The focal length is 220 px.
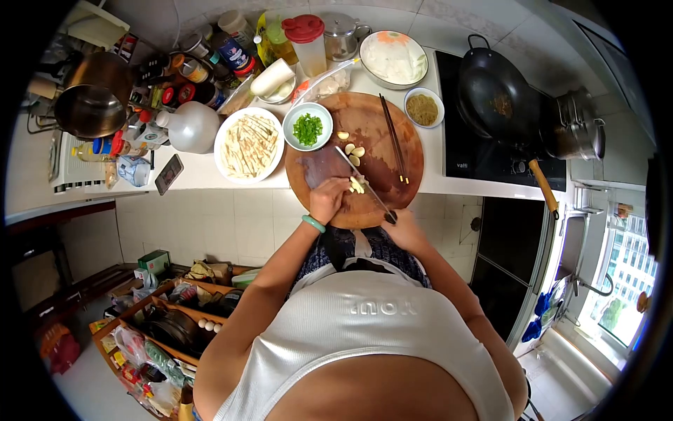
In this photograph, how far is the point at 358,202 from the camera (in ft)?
1.852

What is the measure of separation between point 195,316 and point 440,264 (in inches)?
42.48

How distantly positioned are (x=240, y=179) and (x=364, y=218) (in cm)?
35.4

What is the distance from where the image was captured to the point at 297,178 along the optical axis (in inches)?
22.18

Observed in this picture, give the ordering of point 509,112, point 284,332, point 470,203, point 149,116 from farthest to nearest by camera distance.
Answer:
point 470,203 → point 509,112 → point 149,116 → point 284,332

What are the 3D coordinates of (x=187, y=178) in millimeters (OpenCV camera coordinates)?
(-516, -105, 629)

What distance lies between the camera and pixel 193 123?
45.2 centimetres

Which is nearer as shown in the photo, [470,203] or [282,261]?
[282,261]

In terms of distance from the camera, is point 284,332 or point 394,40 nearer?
point 284,332

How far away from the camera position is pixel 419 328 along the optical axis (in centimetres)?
20.8

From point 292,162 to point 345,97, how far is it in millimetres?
229

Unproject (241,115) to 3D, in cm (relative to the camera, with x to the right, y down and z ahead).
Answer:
(-26.3, -26.4, 53.6)

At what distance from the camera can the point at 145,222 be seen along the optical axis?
4.938 feet

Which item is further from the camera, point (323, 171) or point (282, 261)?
point (323, 171)

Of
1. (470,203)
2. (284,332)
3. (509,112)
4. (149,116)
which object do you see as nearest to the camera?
(284,332)

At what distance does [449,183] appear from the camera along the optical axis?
0.645 m

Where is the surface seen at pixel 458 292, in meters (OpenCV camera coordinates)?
(0.236, 0.160, 0.336)

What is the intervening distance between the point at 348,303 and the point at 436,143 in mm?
561

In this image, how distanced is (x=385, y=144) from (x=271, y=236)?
1.146m

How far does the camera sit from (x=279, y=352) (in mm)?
184

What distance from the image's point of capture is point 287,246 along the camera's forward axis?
465 millimetres

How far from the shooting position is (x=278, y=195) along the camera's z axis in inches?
56.75

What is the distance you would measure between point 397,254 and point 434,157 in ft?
1.137
